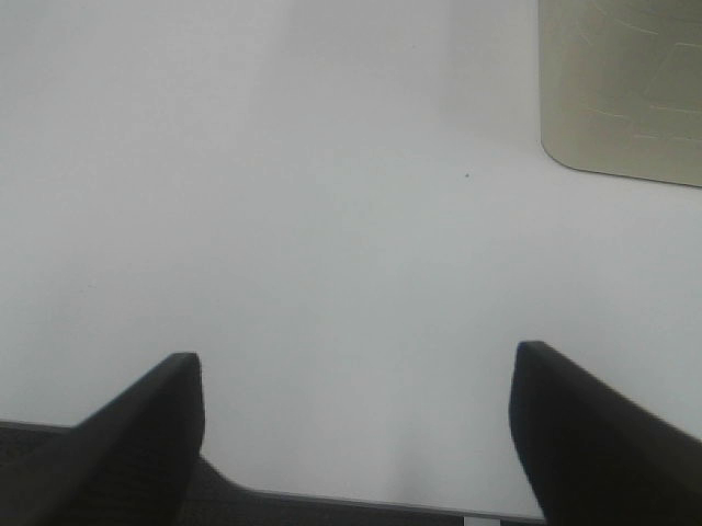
Estimate the camera's range to the pale beige panel. Answer "N/A" if you can't see it. Answer: ~36.9 centimetres
Quick check: how far is the spot at pixel x=237, y=422 from the spot at pixel x=577, y=32? Answer: ~33.6 centimetres
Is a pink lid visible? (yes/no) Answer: no
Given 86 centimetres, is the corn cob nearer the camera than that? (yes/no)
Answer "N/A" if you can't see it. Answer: N/A
